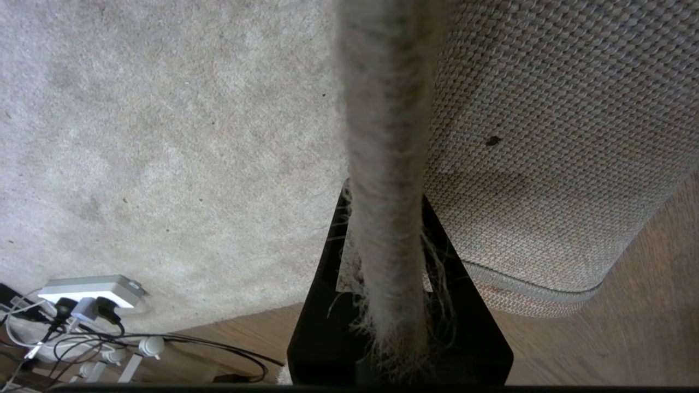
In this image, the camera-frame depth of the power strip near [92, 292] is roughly 53.6 centimeters.
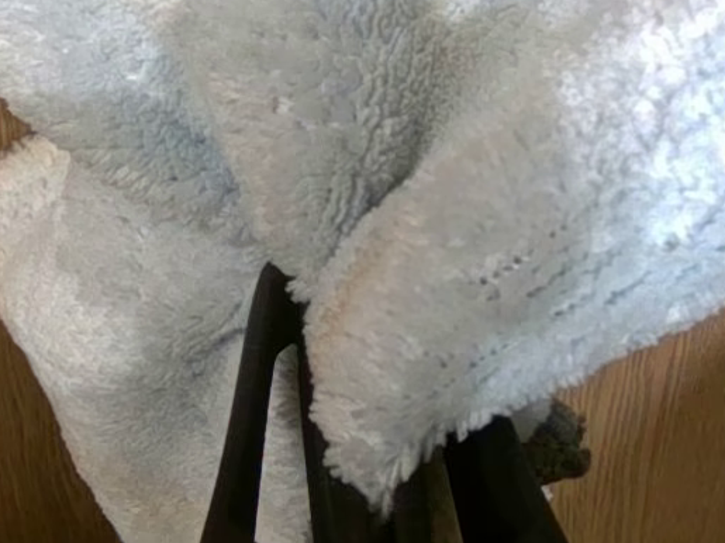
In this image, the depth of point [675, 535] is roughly 43.0 centimeters.
